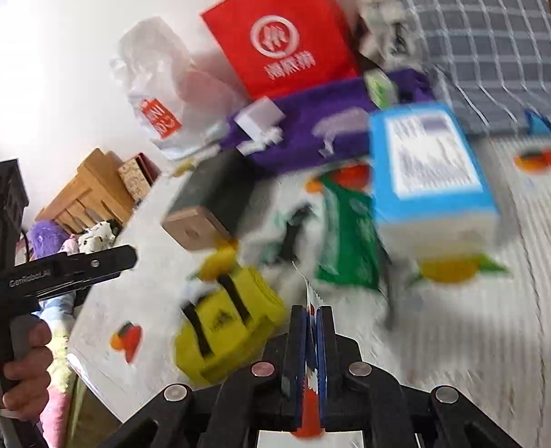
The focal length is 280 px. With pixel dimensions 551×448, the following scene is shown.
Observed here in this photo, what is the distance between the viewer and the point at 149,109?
0.52m

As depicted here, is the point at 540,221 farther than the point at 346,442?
Yes

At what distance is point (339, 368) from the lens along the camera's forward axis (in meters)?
0.07

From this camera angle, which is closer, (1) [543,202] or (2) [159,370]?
(1) [543,202]

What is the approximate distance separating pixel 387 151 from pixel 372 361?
0.552 ft

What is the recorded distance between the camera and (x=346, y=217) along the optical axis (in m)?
0.24

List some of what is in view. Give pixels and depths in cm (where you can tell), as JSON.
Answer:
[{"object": "green packet", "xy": [346, 233], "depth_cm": 22.4}, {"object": "thin white snack packet", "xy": [309, 294]}]

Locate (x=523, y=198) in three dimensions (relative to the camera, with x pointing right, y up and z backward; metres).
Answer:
(0.224, 0.029, -0.180)

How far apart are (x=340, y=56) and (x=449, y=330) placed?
465 mm

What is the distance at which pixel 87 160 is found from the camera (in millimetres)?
869

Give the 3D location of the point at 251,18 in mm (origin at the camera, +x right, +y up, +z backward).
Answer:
(-57, 376, -410)

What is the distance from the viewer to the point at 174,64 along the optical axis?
458mm

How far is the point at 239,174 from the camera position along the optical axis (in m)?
0.36

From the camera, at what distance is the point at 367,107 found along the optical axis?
398mm

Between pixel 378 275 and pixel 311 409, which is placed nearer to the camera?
pixel 311 409

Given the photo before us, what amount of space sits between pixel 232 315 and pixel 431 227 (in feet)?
0.55

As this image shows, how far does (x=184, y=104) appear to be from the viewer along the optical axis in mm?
500

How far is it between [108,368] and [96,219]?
119.7cm
